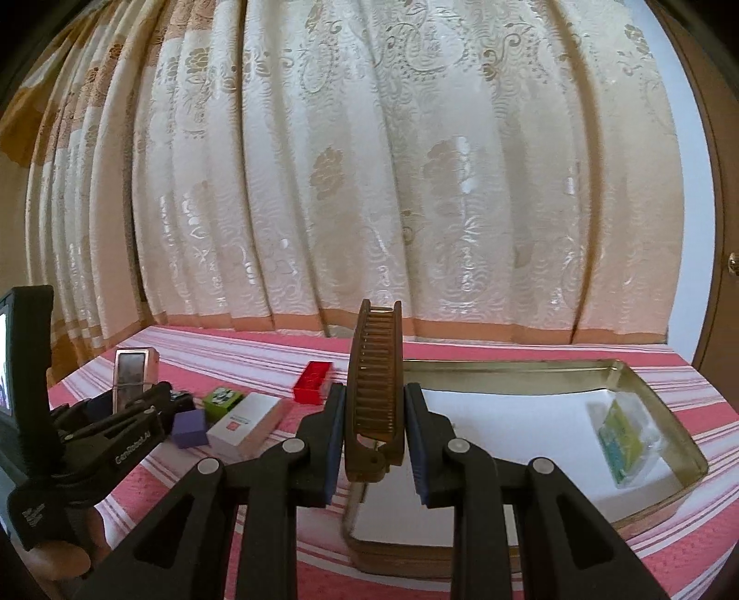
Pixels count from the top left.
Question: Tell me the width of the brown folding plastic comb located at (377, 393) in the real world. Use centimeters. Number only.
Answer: 2.2

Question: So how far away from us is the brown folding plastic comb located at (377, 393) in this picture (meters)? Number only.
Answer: 0.108

